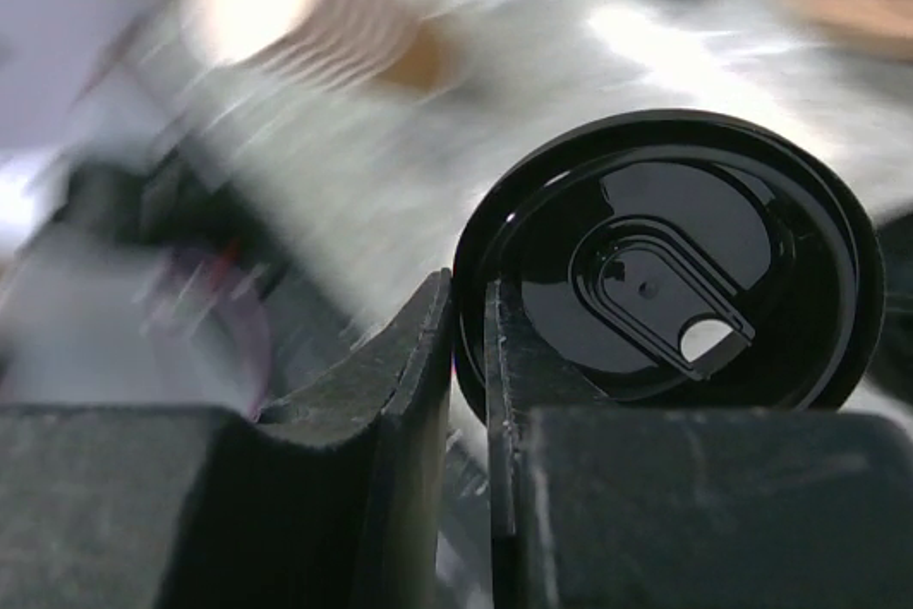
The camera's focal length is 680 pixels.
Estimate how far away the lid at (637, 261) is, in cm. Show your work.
Physical span ≈ 8.5 cm
Opposite edges: (455, 268), (879, 254)
Span in pixels = √((879 − 455)² + (268 − 254)²) = 424 px
Depth = focal length × physical span / span in pixels = 680 × 8.5 / 424 = 13.6 cm
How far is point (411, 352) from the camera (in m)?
0.10
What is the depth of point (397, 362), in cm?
9.5
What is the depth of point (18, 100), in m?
0.73
